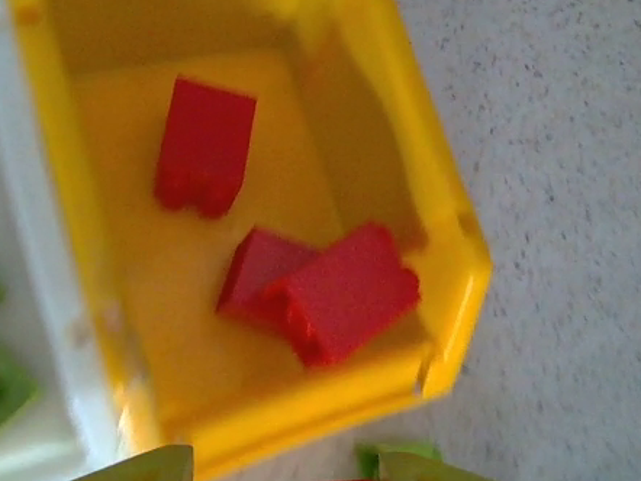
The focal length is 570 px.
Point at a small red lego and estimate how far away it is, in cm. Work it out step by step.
Position in the image: (209, 125)
Endpoints: (193, 204), (217, 88)
Size in pixels = sqrt((217 - 193)^2 + (204 - 88)^2) = 118 px
Real size ≈ 4.5 cm
Depth = focal length * real size / size in pixels = 570 * 4.5 / 118 = 21.7 cm
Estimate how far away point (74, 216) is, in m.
0.149
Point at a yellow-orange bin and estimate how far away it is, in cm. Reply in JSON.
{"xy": [276, 13], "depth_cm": 23.3}
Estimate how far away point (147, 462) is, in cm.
8.3
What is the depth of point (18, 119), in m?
0.150
